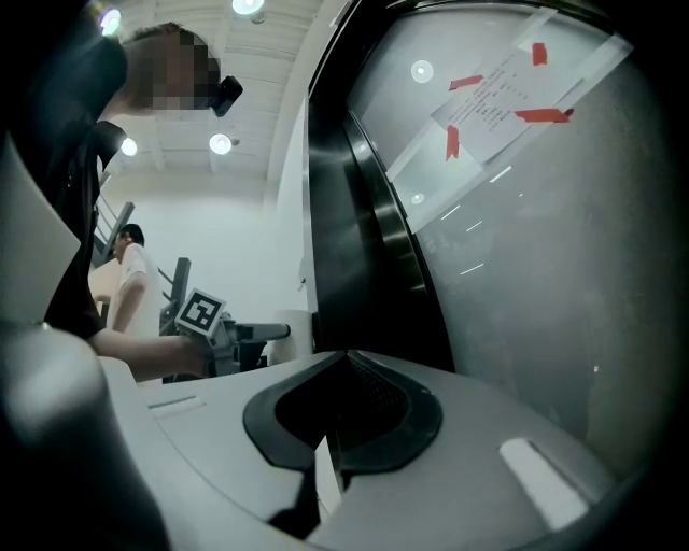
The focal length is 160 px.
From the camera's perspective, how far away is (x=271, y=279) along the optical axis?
3.306 meters

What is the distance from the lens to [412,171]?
0.379m

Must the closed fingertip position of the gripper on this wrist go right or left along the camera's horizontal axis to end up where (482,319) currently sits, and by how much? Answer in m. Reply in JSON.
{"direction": "right", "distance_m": 0.252}

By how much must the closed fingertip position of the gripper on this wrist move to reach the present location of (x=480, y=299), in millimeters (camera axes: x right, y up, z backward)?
(249, 0, -135)

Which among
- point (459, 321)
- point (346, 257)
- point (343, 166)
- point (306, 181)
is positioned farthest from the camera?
point (343, 166)

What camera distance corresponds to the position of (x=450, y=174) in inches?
11.28

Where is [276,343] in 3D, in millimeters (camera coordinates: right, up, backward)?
(-129, -136, -272)

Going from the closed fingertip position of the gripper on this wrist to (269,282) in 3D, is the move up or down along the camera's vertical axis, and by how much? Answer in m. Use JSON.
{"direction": "down", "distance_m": 0.204}

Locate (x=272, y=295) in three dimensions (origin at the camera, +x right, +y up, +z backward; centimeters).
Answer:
(-151.4, -51.8, -318.6)

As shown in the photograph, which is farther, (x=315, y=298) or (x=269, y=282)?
(x=269, y=282)

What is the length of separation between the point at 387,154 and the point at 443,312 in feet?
1.676

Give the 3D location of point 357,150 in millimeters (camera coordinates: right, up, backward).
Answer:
(52, 522, -609)

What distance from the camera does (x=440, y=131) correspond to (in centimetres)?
28.8

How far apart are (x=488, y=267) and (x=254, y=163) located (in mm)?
5783

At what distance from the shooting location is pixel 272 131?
3.309m

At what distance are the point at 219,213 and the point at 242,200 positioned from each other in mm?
735

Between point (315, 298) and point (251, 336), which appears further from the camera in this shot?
point (315, 298)

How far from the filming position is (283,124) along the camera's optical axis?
2.831m

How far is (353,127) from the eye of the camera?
25.85 inches

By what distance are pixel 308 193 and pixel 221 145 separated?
4.485 meters

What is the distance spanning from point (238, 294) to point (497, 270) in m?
3.705

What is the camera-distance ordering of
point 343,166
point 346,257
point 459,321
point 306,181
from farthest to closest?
point 343,166, point 306,181, point 346,257, point 459,321

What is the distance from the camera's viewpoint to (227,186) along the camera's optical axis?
147.01 inches

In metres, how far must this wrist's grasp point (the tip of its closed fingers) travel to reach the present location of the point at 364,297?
0.259

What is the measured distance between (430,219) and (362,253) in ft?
0.602

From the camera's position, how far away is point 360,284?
36.9cm

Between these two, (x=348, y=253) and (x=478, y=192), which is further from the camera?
(x=348, y=253)
